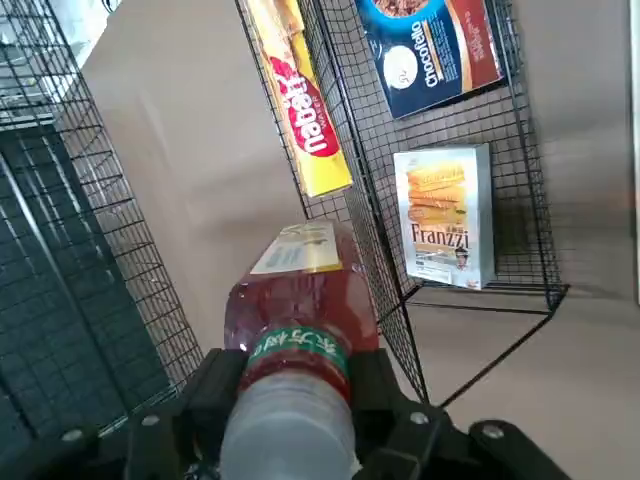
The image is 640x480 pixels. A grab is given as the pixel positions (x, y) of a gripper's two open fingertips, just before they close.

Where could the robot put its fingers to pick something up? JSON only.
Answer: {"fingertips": [[445, 358], [501, 392]]}

